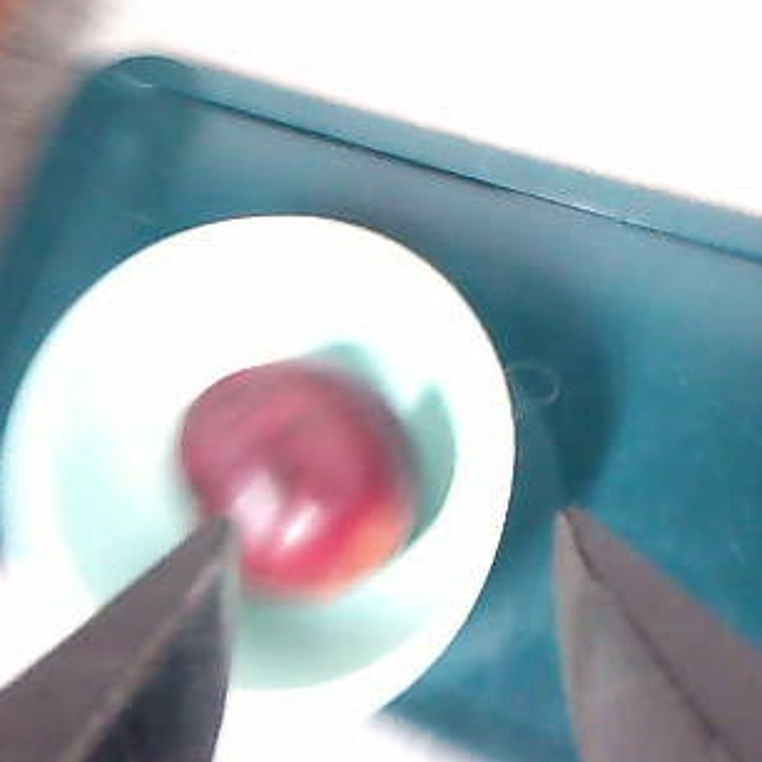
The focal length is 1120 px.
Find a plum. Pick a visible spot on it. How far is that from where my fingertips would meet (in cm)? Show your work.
Where the fingertips would meet: pixel (399, 552), depth ≈ 12.3 cm
Plum: pixel (290, 449), depth ≈ 25.6 cm
Ahead = object depth - fingertip depth = 25.6 - 12.3 = 13.3 cm
Right of the fingertips ≈ -2.4 cm
Down from the fingertips ≈ 0.8 cm
Straight-line distance = √(ahead² + right² + down²) = √(13.3² + (-2.4)² + 0.8²) = 13.5 cm
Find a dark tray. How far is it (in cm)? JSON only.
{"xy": [715, 367], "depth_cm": 29.9}
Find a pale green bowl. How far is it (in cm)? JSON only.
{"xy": [230, 297], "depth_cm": 29.9}
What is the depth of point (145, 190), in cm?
34.9
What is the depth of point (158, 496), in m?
0.30
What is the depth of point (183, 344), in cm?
30.5
